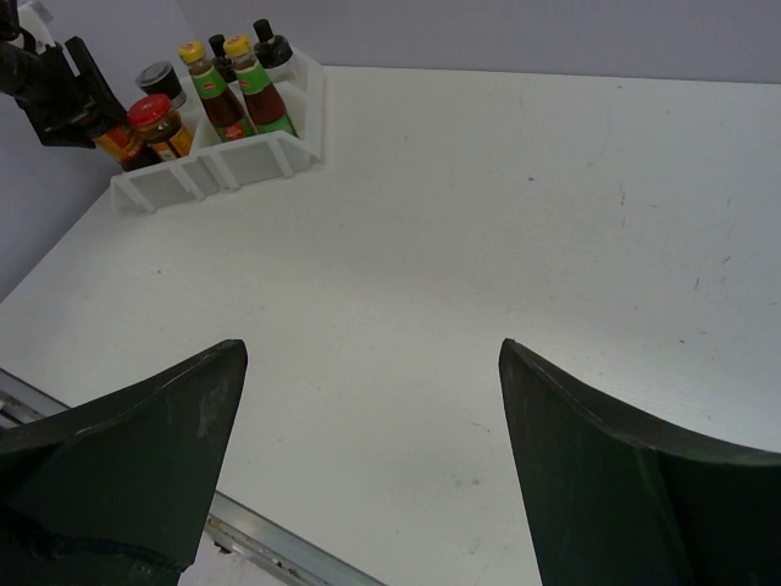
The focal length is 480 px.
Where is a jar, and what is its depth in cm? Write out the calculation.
Pixel: (153, 116)
Edges: (144, 138), (180, 117)
Size in the image = sqrt((180 - 144)^2 + (138 - 117)^2) = 42 px
Actual size ≈ 5.9 cm
Depth = focal length * actual size / size in the image = 480 * 5.9 / 42 = 67.4 cm
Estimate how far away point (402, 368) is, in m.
0.507
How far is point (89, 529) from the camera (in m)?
0.074
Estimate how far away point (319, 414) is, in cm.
50.1
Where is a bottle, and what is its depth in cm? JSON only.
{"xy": [223, 109], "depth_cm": 67.1}
